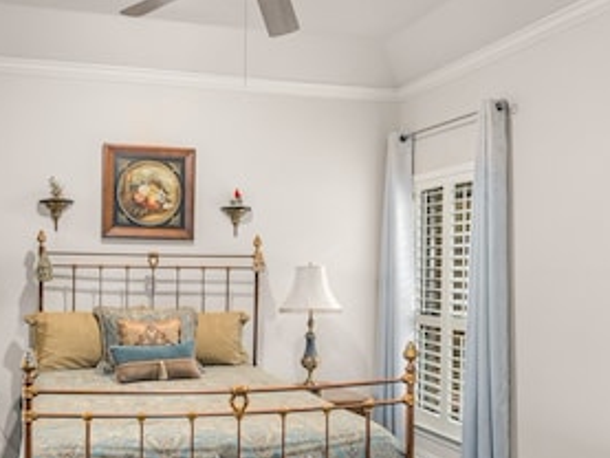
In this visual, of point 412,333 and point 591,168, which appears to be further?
point 412,333

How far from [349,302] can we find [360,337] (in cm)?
30

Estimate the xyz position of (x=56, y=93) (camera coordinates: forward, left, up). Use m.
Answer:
(4.87, 1.79, 0.97)

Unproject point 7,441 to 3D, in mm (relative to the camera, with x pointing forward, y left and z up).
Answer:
(4526, 2060, -1473)

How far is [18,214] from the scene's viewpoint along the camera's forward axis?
472 centimetres

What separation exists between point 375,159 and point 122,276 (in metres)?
2.27

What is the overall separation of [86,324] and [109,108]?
161cm

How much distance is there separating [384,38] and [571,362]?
8.97 feet

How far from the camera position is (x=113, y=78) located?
5029 mm

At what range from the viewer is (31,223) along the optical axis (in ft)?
15.6

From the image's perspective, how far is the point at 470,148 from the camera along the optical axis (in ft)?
16.6

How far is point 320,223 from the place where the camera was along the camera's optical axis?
5653mm

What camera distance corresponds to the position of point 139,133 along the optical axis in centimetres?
510

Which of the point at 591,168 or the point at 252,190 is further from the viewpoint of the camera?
the point at 252,190

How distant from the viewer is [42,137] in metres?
4.81

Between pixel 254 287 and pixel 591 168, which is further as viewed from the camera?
pixel 254 287

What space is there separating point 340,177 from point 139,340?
225 centimetres

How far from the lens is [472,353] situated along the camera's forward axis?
4.58 m

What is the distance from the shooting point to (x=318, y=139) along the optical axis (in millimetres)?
5686

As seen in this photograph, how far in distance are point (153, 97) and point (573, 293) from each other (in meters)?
3.09

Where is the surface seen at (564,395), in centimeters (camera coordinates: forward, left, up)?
(414, -142, -94)
